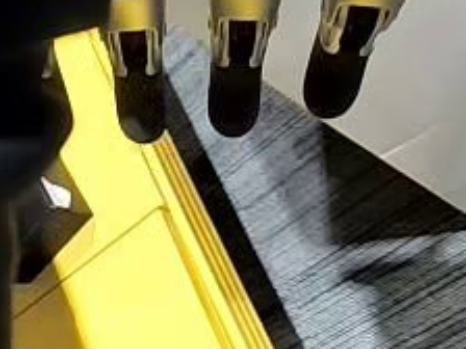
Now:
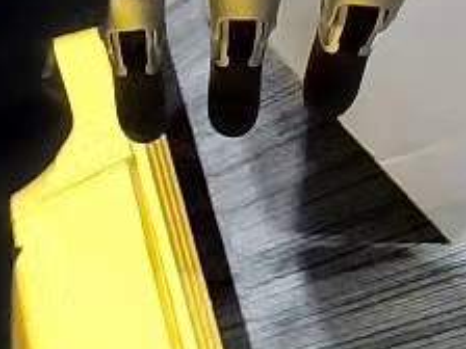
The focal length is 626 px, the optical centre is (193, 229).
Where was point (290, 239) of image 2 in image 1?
[328, 253]
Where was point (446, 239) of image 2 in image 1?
out of view
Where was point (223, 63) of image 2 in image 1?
on the gripper
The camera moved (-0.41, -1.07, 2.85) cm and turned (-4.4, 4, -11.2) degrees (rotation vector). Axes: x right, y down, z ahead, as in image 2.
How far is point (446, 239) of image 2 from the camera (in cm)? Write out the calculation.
In image 1: out of view, so can't triangulate
Depth by eye ≈ 50.8 cm
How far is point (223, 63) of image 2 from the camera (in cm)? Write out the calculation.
In image 1: it moves with the camera, so can't triangulate
Depth by eye ≈ 14.6 cm
